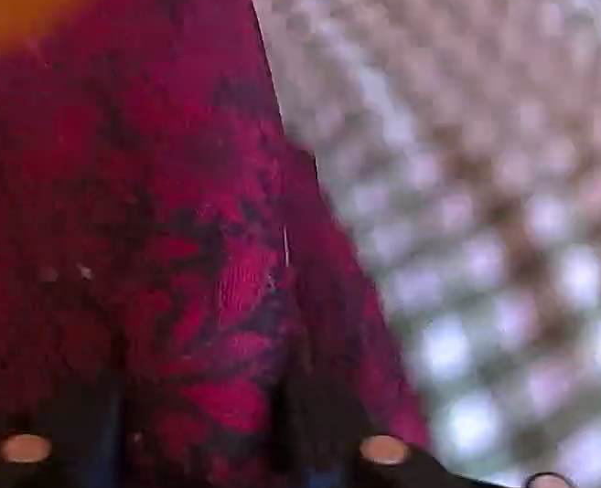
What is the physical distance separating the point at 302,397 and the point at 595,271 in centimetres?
15.2

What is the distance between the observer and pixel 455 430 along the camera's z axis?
0.619 feet

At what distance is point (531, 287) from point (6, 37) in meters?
0.52

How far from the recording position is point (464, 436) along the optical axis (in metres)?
0.19

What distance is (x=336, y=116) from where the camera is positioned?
0.973ft

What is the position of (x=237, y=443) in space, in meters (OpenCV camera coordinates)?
(-0.011, 0.037, 0.100)

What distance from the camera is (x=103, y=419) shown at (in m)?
0.09

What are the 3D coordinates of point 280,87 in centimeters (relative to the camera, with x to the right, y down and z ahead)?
(-1.0, -9.2, 32.3)

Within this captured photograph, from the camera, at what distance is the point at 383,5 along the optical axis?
336 mm

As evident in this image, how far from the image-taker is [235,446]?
0.10 m

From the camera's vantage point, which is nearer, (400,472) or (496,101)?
(400,472)

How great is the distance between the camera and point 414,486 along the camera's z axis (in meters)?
0.08

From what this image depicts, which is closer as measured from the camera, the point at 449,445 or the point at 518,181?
the point at 449,445

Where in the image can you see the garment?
[90,235]

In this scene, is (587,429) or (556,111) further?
(556,111)

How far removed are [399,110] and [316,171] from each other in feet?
0.19

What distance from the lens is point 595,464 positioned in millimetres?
163

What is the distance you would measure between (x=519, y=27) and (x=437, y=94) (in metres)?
0.07
